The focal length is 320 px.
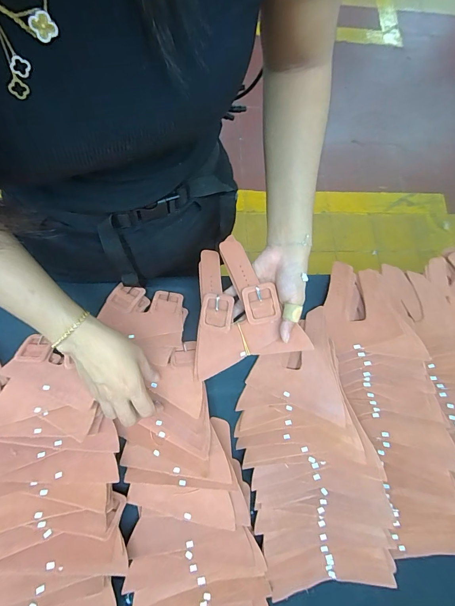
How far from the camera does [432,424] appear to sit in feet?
1.378

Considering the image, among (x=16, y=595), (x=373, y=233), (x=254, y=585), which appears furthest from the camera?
(x=373, y=233)

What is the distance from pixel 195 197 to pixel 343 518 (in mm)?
453

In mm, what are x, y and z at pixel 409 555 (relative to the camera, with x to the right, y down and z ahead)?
(254, 352, 444)

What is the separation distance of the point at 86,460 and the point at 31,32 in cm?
42.3

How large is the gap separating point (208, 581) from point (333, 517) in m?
0.176

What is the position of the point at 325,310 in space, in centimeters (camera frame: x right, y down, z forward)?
(16.3, 1.3, 52.7)

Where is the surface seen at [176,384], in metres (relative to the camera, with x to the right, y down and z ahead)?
(-0.073, 0.118, 0.456)

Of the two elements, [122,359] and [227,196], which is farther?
[227,196]

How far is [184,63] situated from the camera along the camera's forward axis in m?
0.183

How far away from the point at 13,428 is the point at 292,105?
1.680ft

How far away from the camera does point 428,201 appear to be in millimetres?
1518

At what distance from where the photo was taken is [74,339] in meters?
0.346

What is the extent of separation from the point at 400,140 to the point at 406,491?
188.7cm

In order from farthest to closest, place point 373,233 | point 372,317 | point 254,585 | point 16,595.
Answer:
point 373,233 → point 372,317 → point 254,585 → point 16,595

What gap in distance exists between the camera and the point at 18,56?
0.538ft

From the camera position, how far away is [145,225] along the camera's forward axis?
38.3 centimetres

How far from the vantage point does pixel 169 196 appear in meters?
0.358

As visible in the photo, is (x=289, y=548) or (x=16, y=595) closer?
(x=16, y=595)

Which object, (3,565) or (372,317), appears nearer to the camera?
(3,565)

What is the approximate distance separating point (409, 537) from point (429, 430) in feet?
0.513

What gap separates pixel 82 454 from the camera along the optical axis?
1.333 feet

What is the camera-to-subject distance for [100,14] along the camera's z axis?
0.161 meters
